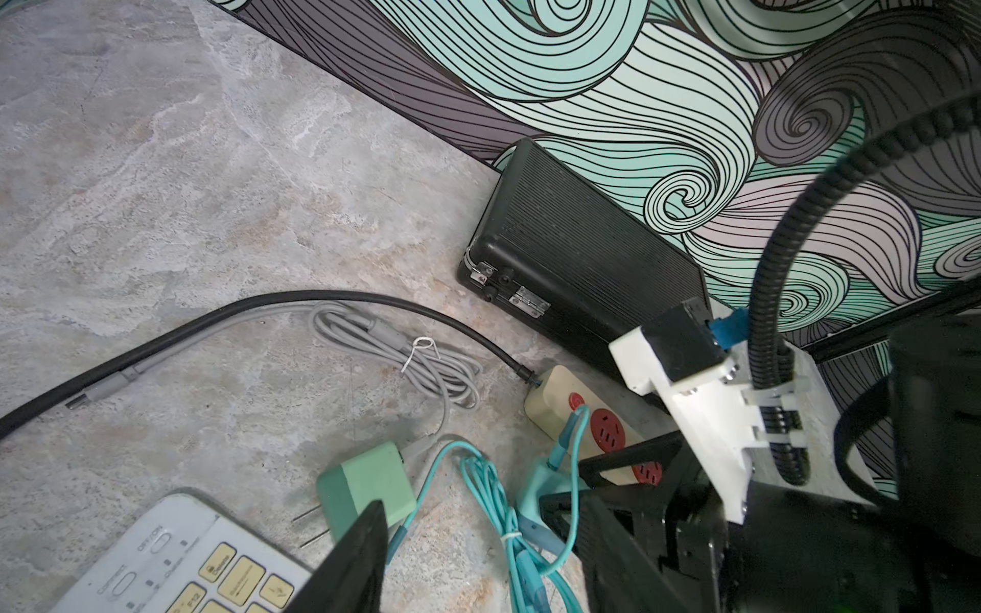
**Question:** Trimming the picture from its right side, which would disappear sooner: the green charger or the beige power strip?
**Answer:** the beige power strip

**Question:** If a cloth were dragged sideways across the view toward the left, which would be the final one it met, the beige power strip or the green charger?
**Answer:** the green charger

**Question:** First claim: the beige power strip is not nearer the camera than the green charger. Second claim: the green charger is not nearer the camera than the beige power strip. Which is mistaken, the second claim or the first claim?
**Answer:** the second claim

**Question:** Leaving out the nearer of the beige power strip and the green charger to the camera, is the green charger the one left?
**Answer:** no

